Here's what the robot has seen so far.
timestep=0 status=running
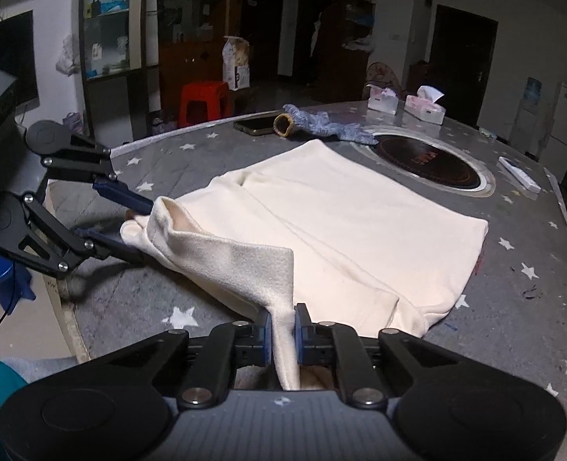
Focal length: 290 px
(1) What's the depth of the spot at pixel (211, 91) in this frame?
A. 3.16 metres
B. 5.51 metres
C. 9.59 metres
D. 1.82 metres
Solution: D.
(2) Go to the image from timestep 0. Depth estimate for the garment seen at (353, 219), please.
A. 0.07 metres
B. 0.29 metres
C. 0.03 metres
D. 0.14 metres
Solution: B.
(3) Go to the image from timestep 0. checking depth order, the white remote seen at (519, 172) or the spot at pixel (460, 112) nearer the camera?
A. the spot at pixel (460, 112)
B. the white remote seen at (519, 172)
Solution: B.
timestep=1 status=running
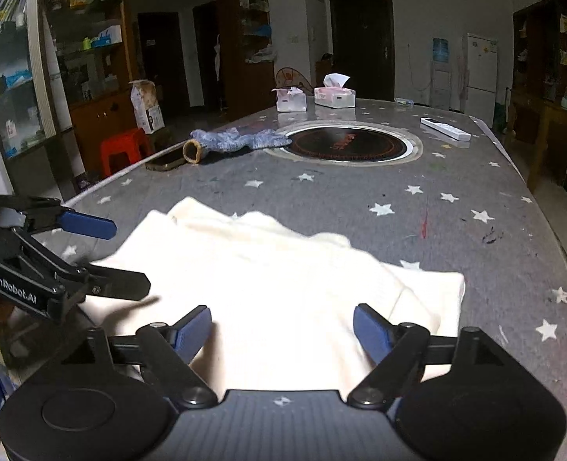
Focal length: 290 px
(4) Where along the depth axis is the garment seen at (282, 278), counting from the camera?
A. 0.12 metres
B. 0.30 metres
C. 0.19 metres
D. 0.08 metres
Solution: C.
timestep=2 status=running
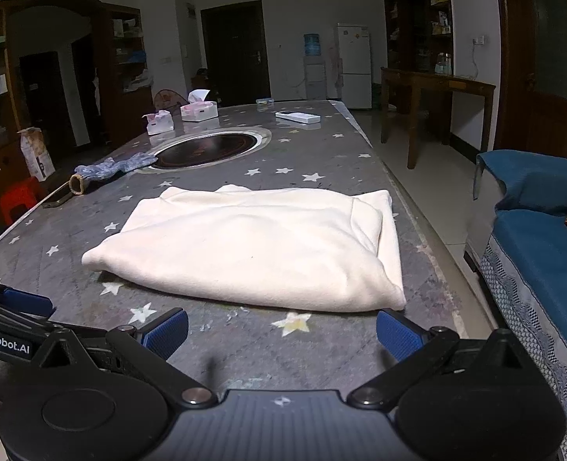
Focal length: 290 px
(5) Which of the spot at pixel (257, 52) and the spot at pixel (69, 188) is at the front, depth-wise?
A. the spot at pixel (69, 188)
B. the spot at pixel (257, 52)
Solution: A.
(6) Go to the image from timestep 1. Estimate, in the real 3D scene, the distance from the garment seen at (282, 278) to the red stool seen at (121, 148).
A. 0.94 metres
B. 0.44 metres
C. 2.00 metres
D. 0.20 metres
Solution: C.
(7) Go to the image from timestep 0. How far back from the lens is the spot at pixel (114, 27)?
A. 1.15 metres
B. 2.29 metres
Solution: A.
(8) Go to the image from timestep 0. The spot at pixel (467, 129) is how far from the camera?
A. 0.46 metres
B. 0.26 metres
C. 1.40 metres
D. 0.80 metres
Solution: D.
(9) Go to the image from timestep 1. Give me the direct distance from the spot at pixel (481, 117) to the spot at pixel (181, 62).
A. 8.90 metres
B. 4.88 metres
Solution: B.
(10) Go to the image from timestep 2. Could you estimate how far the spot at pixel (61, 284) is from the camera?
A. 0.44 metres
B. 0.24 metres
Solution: B.
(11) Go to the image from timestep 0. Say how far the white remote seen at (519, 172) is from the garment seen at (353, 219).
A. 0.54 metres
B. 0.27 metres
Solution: A.
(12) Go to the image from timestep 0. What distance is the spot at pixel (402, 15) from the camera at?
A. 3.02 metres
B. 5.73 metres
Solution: A.
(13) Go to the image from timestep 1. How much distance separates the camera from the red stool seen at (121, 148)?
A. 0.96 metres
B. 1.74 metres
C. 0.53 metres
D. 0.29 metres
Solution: B.
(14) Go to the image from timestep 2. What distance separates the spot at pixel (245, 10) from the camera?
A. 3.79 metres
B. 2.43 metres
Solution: A.
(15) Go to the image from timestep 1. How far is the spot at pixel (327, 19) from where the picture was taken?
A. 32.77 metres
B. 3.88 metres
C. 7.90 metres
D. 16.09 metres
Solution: B.
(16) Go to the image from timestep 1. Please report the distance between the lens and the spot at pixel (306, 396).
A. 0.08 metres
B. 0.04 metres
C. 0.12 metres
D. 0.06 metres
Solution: D.
